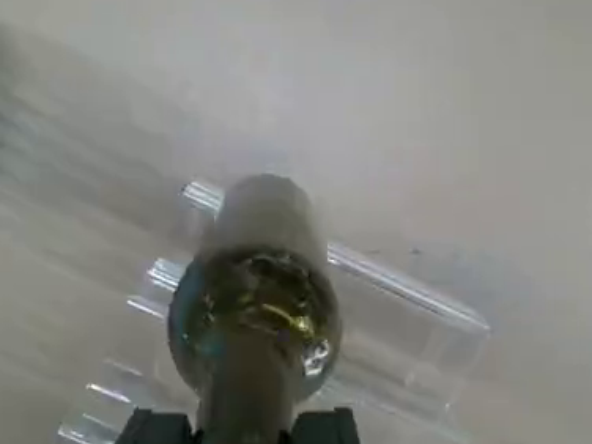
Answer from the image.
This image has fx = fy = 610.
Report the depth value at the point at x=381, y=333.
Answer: roughly 0.544 m
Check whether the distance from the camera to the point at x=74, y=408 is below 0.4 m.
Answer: no
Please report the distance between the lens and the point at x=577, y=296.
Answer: roughly 0.551 m
